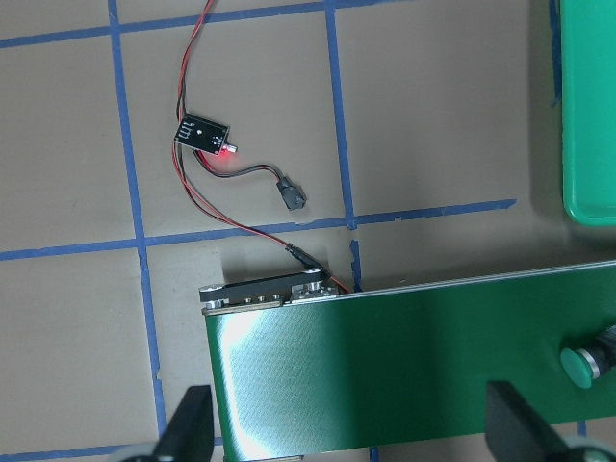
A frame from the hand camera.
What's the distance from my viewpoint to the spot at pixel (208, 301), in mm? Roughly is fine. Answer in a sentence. I'd say 440mm.
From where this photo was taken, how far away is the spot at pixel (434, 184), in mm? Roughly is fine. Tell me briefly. 499mm from the camera.
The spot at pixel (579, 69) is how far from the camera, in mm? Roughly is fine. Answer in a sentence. The spot at pixel (579, 69) sits about 489mm away.
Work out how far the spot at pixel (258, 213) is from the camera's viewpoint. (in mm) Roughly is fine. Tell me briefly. Looks like 503mm.
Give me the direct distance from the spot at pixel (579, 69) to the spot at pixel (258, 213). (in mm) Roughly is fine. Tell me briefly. approx 388mm
